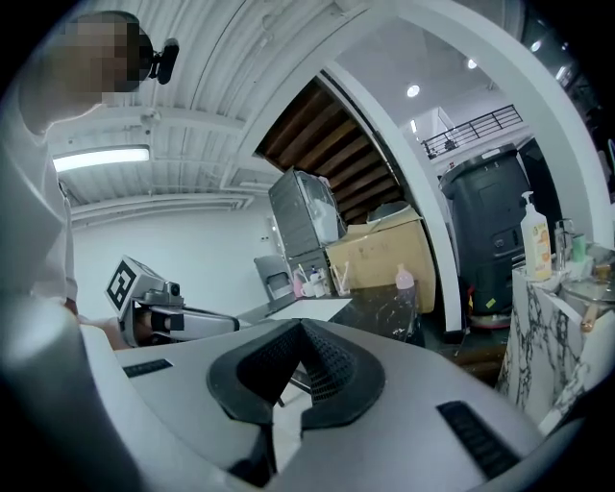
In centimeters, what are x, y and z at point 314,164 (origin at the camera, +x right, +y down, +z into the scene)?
(13.2, -122.8, 199.9)

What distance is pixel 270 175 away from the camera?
2.47 meters

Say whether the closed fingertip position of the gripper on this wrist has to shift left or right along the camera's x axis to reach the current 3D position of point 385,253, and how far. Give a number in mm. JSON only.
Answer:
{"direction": "right", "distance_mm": 388}

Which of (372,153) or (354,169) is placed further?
(354,169)

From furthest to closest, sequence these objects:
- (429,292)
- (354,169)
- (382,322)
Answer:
(354,169), (429,292), (382,322)

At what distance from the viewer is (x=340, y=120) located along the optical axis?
4.648 ft

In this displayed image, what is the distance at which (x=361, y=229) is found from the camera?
1.18m

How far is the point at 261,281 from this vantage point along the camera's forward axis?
256.6 centimetres

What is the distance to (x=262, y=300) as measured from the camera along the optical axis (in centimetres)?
266.2

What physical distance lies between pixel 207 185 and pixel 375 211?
110.11 inches

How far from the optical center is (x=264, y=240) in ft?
10.13

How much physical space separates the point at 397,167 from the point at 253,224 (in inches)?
116.95

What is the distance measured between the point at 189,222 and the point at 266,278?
69.21 inches

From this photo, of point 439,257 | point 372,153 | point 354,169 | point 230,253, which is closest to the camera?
point 439,257

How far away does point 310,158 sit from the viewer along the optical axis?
190.0 centimetres

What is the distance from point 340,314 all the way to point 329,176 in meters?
2.15

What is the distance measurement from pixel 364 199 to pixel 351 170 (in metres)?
0.61

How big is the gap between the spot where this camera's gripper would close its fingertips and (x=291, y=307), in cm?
84.2

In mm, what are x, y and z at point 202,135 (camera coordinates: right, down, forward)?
(-1281, -1391, 1309)

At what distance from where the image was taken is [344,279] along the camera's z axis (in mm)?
787

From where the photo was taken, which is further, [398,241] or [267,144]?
[267,144]

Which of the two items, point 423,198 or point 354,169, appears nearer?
point 423,198

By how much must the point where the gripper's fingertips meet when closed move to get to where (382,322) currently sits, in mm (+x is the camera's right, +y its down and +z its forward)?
(242, 177, 280)

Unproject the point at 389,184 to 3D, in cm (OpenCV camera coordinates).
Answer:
(134.1, -101.2, 204.0)

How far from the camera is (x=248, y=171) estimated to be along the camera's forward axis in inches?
85.24

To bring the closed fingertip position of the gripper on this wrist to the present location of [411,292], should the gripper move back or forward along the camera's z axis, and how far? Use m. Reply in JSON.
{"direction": "forward", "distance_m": 0.382}

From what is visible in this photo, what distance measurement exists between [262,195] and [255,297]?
209.7 centimetres
